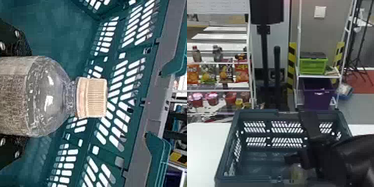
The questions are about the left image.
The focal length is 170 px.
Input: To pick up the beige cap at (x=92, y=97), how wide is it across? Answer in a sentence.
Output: A gripper closing on the beige cap at (x=92, y=97) needs an opening of about 24 millimetres.
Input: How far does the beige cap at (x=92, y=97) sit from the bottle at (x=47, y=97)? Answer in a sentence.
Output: distance from the bottle at (x=47, y=97) to the beige cap at (x=92, y=97) is roughly 35 millimetres
